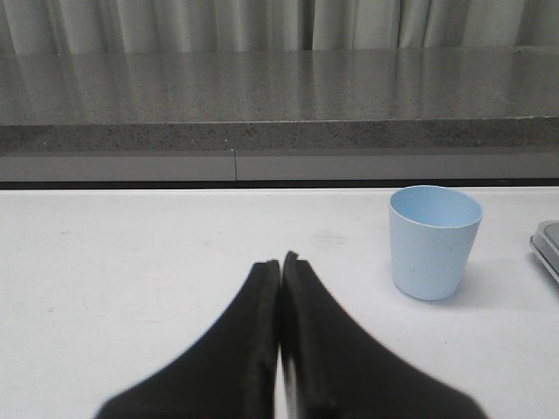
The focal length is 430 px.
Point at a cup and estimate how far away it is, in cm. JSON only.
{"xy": [434, 240], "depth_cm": 34.4}
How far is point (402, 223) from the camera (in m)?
0.359
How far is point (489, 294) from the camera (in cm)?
38.6
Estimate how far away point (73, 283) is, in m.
0.413
